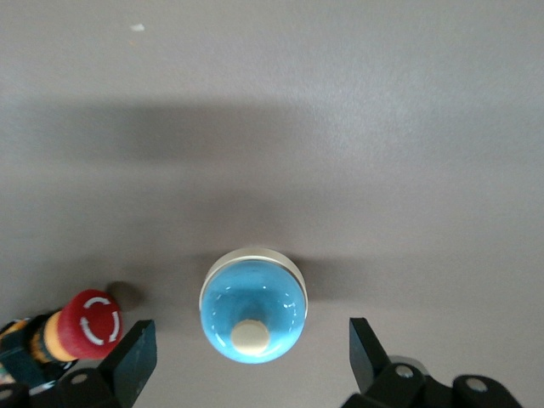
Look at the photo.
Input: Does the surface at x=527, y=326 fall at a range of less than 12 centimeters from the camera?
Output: no
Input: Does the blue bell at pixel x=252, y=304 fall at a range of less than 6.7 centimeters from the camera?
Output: no
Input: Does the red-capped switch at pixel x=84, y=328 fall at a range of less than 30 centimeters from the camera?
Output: yes
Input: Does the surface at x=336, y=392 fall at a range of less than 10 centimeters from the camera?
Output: no
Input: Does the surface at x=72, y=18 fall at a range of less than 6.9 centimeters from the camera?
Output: no
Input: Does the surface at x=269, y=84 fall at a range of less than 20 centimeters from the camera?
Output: yes
